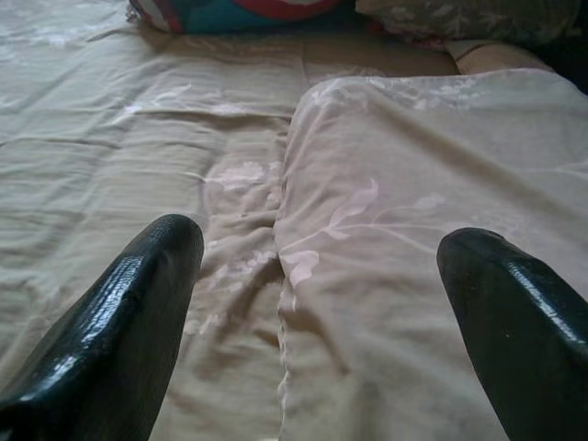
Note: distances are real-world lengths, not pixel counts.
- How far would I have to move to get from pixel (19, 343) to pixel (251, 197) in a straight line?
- 27.2 centimetres
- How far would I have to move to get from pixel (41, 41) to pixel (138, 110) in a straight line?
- 32.3 centimetres
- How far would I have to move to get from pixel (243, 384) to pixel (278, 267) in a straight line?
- 12.0 centimetres
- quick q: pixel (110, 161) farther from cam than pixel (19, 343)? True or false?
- True
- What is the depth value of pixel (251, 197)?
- 47.0 centimetres
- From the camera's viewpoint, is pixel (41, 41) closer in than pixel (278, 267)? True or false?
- False
